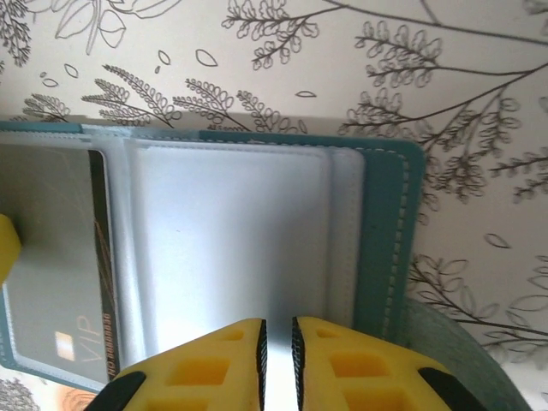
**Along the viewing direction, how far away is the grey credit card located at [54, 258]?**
11.8 cm

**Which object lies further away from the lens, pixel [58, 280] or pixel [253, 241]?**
Pixel [58, 280]

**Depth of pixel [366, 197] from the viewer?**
8.5 cm

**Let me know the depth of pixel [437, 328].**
8.8 cm

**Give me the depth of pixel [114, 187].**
10.4 cm

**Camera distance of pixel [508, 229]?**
7.8 cm

